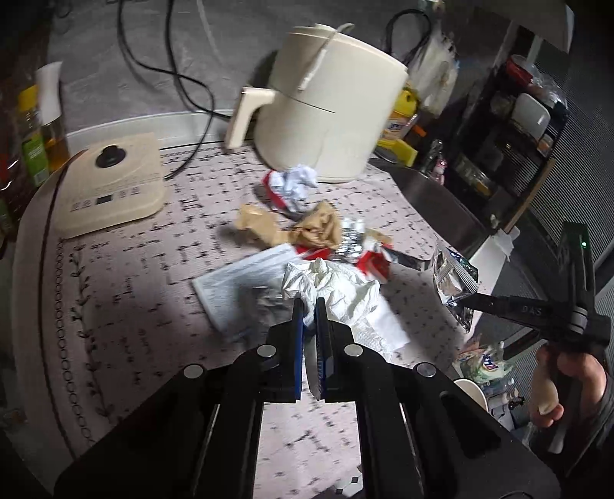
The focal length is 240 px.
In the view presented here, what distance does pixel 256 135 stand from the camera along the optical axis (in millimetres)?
410

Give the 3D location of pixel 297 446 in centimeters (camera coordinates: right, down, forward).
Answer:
(-0.7, 16.4, 14.2)

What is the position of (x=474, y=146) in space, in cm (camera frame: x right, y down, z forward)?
(70.7, -41.9, 74.9)

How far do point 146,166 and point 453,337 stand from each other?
499mm

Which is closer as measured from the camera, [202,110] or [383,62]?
[383,62]

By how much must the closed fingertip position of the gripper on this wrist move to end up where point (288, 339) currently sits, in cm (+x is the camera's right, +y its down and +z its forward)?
(-0.7, 0.1, -4.5)

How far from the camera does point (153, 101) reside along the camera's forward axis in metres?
0.313

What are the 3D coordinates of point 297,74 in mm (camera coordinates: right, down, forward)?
(-14, -248, 277)

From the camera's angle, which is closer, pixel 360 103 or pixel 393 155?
pixel 360 103

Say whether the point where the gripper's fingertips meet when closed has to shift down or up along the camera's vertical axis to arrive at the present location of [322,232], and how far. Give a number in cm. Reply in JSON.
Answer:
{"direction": "up", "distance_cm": 5.0}

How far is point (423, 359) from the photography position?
23.4 cm

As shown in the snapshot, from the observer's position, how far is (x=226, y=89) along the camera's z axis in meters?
0.386

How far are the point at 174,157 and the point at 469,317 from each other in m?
0.495

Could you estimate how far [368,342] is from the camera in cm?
13.5

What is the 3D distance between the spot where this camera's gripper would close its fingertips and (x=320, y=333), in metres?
0.040

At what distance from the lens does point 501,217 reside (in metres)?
0.550

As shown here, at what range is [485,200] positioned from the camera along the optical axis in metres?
0.595

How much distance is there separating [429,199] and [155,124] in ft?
2.505

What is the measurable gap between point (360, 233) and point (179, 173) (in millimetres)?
288

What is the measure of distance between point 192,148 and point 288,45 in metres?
0.254

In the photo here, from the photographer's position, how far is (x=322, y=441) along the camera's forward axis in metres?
0.149

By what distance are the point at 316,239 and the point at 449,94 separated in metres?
0.786

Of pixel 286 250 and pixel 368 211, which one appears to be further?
pixel 368 211

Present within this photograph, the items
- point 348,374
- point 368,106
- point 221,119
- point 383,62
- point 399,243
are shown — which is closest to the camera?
point 348,374

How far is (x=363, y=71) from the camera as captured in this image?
255mm

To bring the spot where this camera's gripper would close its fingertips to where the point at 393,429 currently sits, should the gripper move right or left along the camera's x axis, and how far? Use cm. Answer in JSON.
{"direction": "right", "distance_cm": 2.2}

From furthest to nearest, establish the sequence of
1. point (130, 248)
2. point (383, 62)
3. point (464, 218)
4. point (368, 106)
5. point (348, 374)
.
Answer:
1. point (464, 218)
2. point (368, 106)
3. point (383, 62)
4. point (130, 248)
5. point (348, 374)
